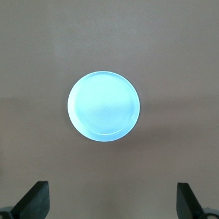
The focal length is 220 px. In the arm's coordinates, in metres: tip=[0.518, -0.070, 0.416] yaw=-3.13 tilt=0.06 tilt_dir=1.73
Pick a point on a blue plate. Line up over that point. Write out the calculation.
Blue plate: pixel (103, 106)
Spot straight below the gripper: (122, 104)
Error right in the image ~ -0.051 m
Error up in the image ~ -0.004 m
Image right, in the arm's axes = (cos(yaw), sin(yaw)) = (cos(-3.13), sin(-3.13)) = (-1.000, -0.012)
Image up, in the arm's axes = (-sin(yaw), cos(yaw)) = (0.012, -1.000)
Move = error right * image right + error up * image up = -0.051 * (-1.000, -0.012) + (-0.004) * (0.012, -1.000) = (0.051, 0.005) m
Goal = tip + move = (0.518, -0.070) + (0.051, 0.005) = (0.569, -0.065) m
Distance to move = sqrt(0.051**2 + 0.005**2) = 0.051 m
Already lined up (within 0.02 m)? 0.051 >= 0.02, so no
